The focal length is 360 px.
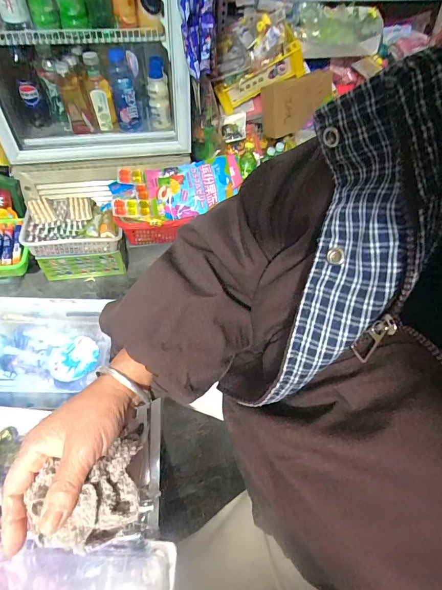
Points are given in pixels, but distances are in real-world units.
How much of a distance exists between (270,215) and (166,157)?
0.81m

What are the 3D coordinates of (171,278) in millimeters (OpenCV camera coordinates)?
(-48, -16, 348)

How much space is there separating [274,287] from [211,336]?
0.282ft

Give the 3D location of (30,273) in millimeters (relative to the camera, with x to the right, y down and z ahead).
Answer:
(-585, -67, 1102)

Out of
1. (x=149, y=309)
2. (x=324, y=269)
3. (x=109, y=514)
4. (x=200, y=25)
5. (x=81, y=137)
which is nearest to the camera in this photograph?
(x=324, y=269)

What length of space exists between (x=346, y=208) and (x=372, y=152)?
0.101 ft

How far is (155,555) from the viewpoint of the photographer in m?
0.33

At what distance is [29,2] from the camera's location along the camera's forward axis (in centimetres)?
82.0

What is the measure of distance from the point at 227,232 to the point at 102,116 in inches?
34.63

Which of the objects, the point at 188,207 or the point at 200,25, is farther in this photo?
the point at 188,207

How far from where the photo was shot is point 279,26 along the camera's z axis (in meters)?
1.09

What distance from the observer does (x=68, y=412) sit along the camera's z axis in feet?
0.96

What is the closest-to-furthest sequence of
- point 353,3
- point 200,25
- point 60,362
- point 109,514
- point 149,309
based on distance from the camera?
point 109,514
point 149,309
point 60,362
point 200,25
point 353,3

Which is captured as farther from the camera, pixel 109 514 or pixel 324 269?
pixel 109 514

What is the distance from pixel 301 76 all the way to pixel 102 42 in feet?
2.01

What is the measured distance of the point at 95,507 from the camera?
0.27m

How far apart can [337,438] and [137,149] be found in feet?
3.32

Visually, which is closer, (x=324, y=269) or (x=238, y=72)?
(x=324, y=269)

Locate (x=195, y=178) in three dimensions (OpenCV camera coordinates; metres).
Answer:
(-0.073, -0.332, 1.026)

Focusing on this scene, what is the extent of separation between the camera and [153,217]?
40.15 inches

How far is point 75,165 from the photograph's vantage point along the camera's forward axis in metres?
1.03

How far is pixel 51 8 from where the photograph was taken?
831mm

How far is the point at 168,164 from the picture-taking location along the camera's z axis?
1.06 metres
